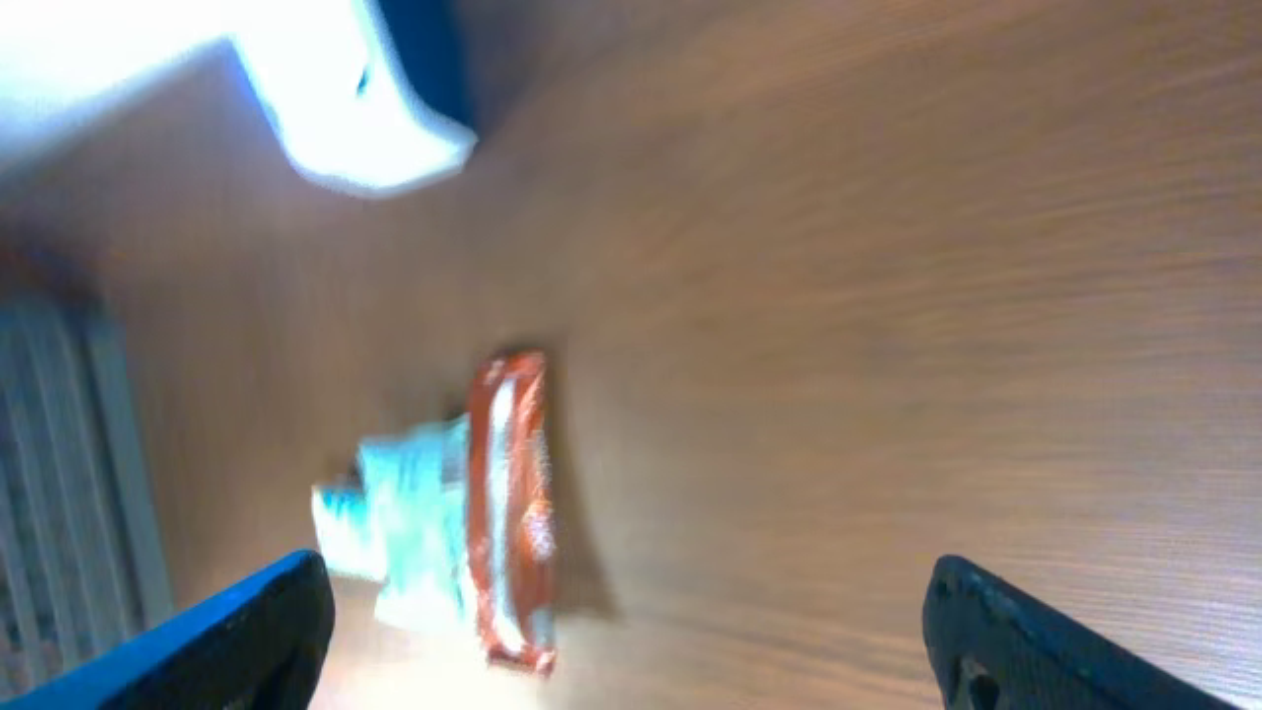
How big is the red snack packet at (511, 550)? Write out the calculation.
Physical span ≈ 18.5 cm
Opposite edges: (511, 355), (511, 663)
Apparent span = 663 - 355 = 308 px
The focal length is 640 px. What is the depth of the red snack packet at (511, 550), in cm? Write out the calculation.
Distance from the camera = focal length * physical span / apparent span = 640 * 18.5 / 308 = 38.4 cm
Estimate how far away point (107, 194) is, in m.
0.63
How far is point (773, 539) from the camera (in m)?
0.31
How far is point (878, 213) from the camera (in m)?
0.27
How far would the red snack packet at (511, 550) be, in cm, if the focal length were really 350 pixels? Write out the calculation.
Distance from the camera = focal length * physical span / apparent span = 350 * 18.5 / 308 = 21.0 cm
